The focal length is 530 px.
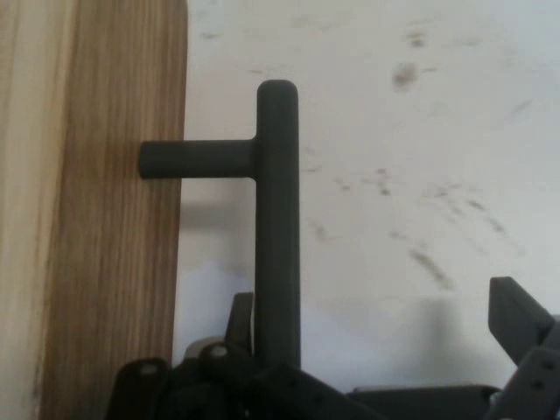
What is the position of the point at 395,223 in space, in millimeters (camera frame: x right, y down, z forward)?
(52, 6, 239)

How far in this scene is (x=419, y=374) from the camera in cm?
22.3

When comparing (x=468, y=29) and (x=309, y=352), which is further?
(x=468, y=29)

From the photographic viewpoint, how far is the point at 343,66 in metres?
0.260

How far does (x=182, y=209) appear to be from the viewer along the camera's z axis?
250mm

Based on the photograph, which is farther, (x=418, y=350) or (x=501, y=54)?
(x=501, y=54)

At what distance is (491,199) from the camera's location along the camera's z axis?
0.779 feet

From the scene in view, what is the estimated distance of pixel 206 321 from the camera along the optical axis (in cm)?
23.6

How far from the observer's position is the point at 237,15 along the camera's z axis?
272mm

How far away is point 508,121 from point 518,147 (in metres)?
0.013

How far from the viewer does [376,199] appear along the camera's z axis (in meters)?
0.243

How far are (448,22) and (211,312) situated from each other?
17.9cm

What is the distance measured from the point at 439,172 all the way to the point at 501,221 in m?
0.034

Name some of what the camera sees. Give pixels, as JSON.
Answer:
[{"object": "handle", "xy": [277, 219]}]

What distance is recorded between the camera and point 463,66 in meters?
0.254

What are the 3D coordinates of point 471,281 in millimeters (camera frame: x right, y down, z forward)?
(82, 31, 230)

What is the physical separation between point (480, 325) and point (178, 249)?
0.448 feet
